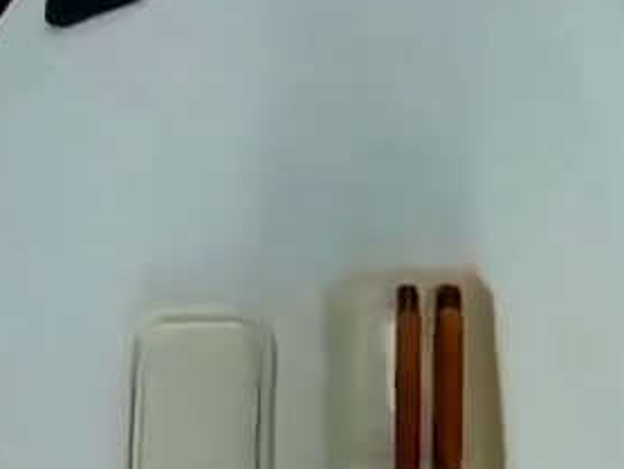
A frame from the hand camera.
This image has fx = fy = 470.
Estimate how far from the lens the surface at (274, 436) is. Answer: Depth: 5.8 in.
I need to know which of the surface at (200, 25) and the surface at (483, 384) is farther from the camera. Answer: The surface at (200, 25) is further.
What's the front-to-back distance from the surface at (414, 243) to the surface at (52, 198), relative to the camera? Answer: 1.8 in behind.
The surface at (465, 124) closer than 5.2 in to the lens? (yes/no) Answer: No.
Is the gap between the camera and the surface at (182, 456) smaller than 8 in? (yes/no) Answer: Yes.
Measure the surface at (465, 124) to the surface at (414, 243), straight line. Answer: I get 2.5 in.
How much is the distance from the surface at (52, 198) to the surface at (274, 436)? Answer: 6.5 in or so.
